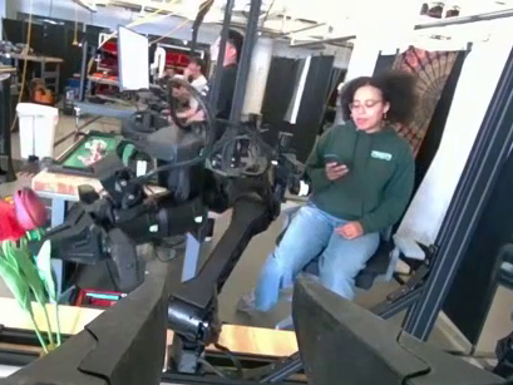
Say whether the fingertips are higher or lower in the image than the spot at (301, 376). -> In the image, the fingertips appear higher than the spot at (301, 376).
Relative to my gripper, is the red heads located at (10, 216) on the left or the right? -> To grasp the red heads located at (10, 216), the jaws have to slide left.
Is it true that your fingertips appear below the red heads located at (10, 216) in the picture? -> Yes.
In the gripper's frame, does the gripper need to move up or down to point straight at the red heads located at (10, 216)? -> In the end effector's frame, pointing straight at the red heads located at (10, 216) requires the gripper to move down.
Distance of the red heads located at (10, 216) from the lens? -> The distance between the lens and the red heads located at (10, 216) is 42.5 cm.
